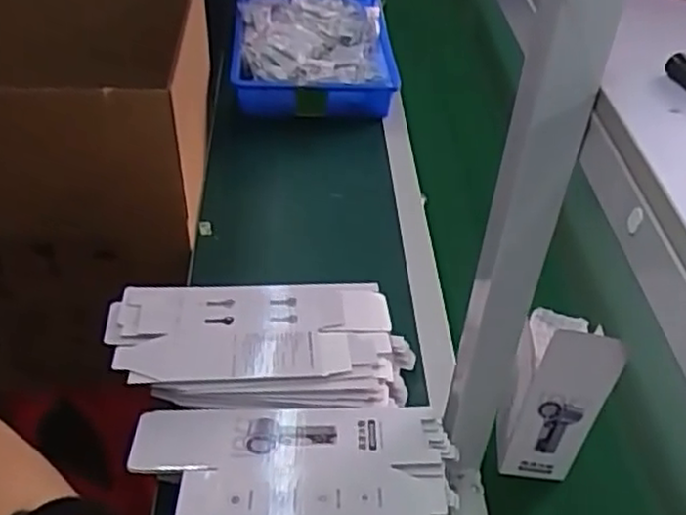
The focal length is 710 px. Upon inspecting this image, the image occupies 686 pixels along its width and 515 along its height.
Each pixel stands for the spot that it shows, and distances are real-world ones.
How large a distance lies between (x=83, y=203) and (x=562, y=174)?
0.659m

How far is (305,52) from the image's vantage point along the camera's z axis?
1.324 meters

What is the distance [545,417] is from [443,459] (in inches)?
4.37

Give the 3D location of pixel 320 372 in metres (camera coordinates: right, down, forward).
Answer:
(-0.024, 0.121, 0.754)

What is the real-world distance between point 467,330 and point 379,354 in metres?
0.111

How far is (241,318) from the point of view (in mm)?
811

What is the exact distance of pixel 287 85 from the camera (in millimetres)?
1216

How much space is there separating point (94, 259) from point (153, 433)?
35.8 cm

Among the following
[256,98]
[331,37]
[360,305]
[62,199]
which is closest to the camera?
[360,305]

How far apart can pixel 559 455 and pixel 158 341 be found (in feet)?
1.452

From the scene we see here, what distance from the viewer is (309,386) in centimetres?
74.6

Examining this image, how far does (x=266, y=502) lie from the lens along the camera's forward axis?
659 millimetres

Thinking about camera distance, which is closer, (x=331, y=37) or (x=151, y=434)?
(x=151, y=434)

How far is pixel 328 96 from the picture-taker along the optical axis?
3.965 feet

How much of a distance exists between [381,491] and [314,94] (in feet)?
2.439

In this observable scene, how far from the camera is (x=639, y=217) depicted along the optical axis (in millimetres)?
409

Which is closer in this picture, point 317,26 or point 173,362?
point 173,362

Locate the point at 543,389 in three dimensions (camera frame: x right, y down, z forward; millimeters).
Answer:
(193, 127, 681)

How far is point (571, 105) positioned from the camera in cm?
47.4

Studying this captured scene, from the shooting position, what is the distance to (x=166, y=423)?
0.722 m

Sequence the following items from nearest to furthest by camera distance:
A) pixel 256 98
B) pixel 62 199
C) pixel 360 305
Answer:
pixel 360 305, pixel 62 199, pixel 256 98

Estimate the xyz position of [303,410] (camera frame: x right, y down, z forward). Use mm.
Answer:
(-40, 156, 735)
